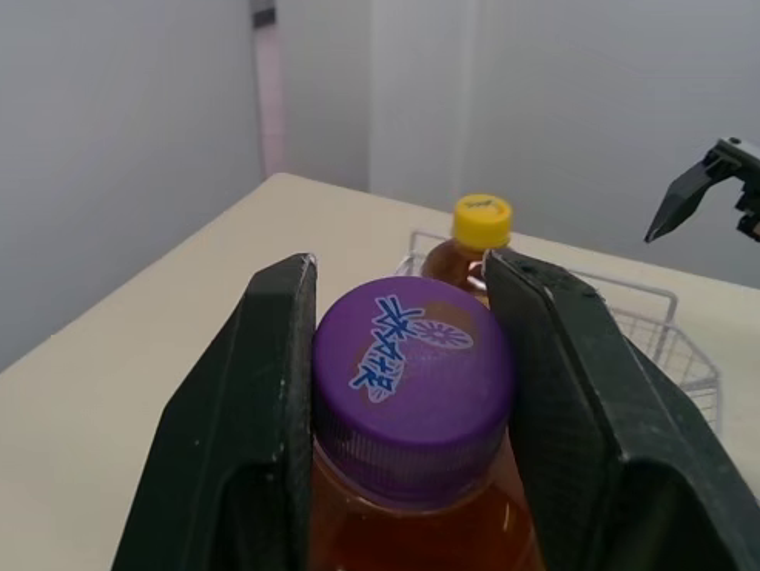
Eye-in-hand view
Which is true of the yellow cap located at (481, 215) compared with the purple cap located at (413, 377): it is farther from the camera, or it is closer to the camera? farther
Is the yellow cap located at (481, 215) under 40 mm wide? yes
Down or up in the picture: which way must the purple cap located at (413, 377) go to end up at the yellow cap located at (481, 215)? up
